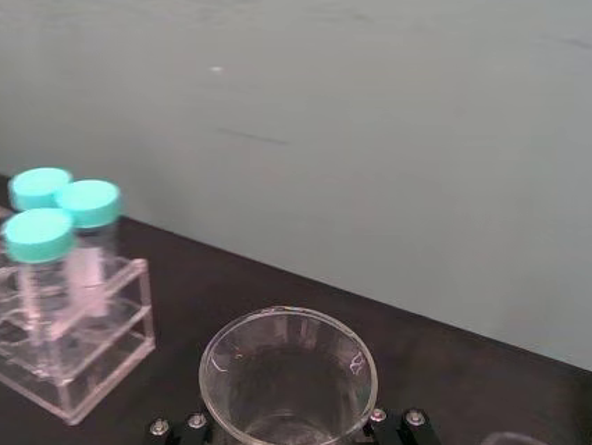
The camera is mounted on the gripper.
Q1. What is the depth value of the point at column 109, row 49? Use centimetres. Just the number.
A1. 79.8

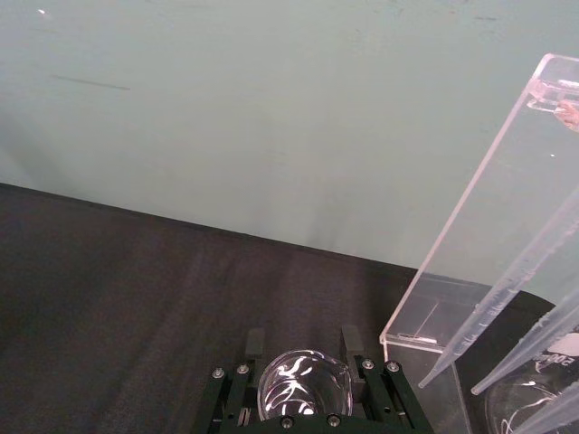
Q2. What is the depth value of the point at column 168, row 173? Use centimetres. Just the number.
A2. 62.1

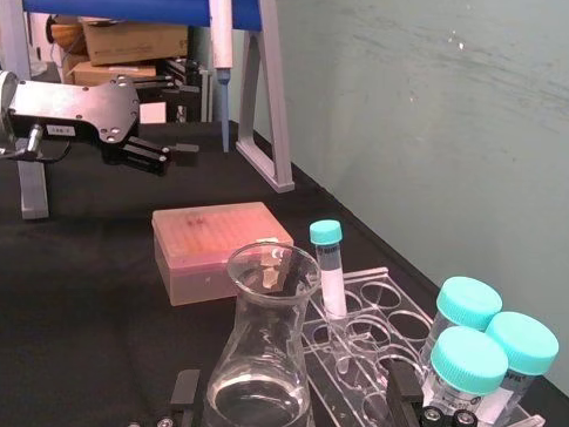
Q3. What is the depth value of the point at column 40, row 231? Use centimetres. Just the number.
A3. 47.9

